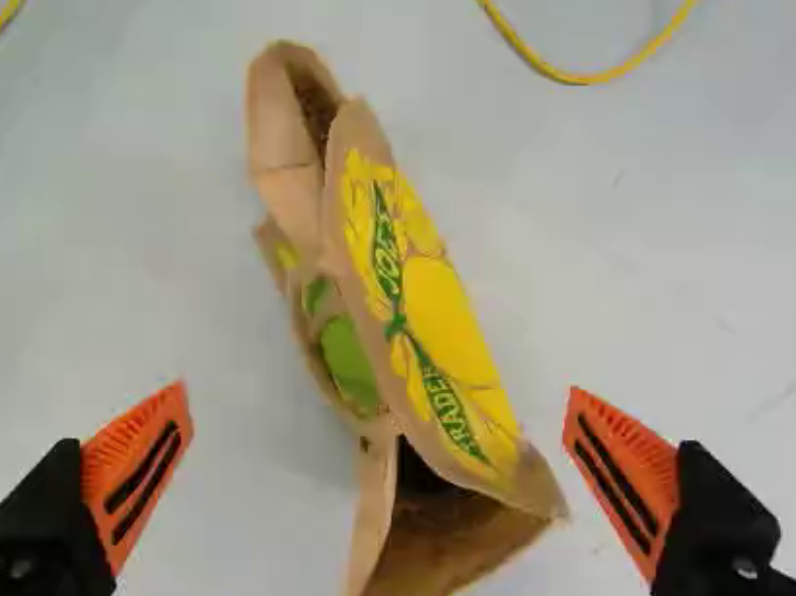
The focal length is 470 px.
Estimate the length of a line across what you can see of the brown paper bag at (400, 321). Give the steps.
Physical size ~ 37.4 cm
Edges: (353, 100), (457, 588)
Apparent size = sqrt((457 - 353)**2 + (588 - 100)**2) = 499 px
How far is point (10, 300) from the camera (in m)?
0.681
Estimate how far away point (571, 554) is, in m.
0.667
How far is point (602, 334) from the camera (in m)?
0.650
